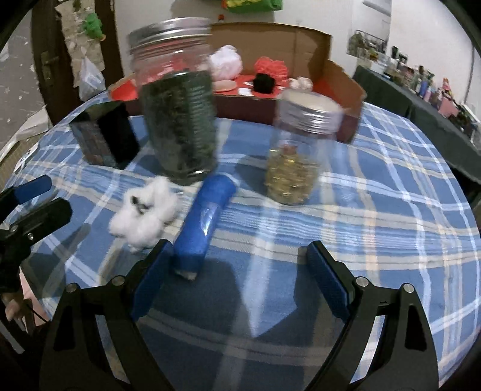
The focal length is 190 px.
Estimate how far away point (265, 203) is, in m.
0.140
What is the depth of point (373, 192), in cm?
14.5
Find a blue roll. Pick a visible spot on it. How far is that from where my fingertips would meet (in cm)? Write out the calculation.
Where the fingertips would meet: pixel (240, 243), depth ≈ 12.9 cm
Blue roll: pixel (191, 244), depth ≈ 10.7 cm
Forward = object depth − fingertip depth = 10.7 − 12.9 = -2.2 cm
Right of the fingertips ≈ -3.0 cm
Down from the fingertips ≈ -0.5 cm
Distance = √(forward² + right² + down²) = √((-2.2)² + (-3.0)² + (-0.5)²) = 3.8 cm
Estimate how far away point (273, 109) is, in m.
0.188
